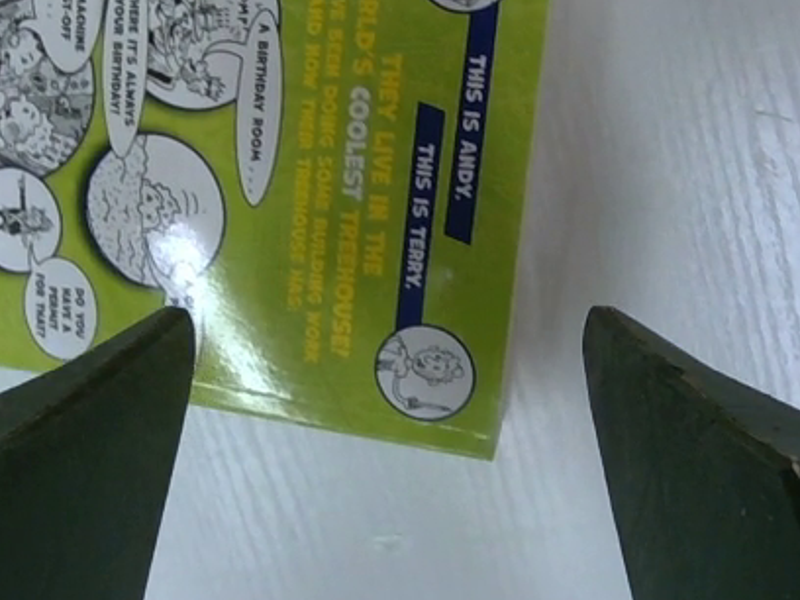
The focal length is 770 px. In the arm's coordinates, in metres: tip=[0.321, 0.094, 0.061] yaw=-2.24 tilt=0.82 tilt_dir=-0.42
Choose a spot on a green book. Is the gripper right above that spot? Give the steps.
Green book: pixel (104, 87)
Going straight down, the gripper lands at: (417, 301)
Gap right in the picture ≈ -0.076 m
Gap up in the picture ≈ 0.047 m
Picture right, in the arm's axes = (cos(yaw), sin(yaw)) = (cos(-2.24), sin(-2.24)) = (-0.620, -0.784)
Picture up, in the arm's axes = (-sin(yaw), cos(yaw)) = (0.784, -0.620)
Move = gap right * picture right + gap up * picture up = -0.076 * (-0.620, -0.784) + 0.047 * (0.784, -0.620) = (0.084, 0.030) m
Goal = tip + move = (0.321, 0.094) + (0.084, 0.030) = (0.405, 0.124) m
Distance to move = sqrt(0.084^2 + 0.030^2) = 0.089 m
Lined up (within 0.02 m)? 0.089 >= 0.02, so no
